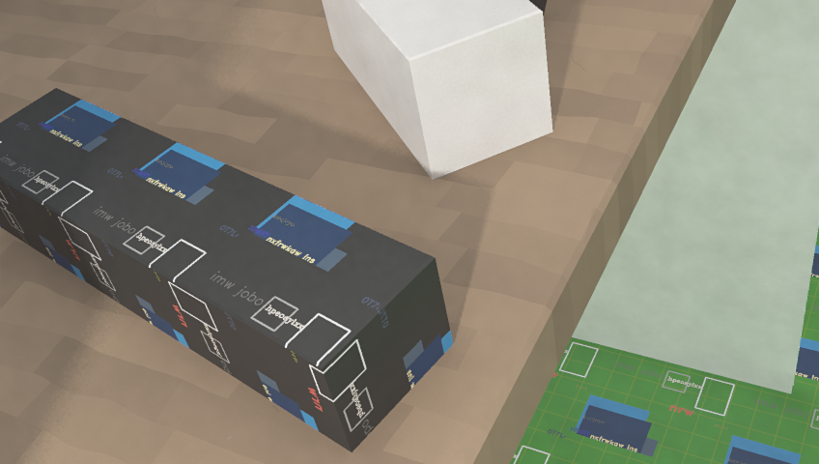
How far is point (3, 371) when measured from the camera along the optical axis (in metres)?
0.309

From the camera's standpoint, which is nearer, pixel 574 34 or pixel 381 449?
pixel 381 449

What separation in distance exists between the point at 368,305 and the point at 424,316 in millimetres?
23

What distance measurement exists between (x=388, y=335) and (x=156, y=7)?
30.6cm

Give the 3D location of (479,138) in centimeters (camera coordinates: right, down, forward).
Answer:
(2.5, -3.4, 34.1)

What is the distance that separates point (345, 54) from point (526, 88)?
0.103 m

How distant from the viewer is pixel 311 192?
1.155ft

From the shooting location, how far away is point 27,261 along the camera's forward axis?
35.0cm

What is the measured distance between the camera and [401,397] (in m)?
0.271

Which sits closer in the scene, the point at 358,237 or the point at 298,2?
the point at 358,237

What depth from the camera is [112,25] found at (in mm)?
485

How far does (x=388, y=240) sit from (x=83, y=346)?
4.60 inches

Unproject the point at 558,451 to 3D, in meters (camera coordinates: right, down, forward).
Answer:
(0.214, 0.315, 1.346)

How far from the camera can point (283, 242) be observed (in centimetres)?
27.4

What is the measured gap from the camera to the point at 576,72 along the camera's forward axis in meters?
0.381

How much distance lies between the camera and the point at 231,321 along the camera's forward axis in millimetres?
259

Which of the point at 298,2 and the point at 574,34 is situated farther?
the point at 298,2

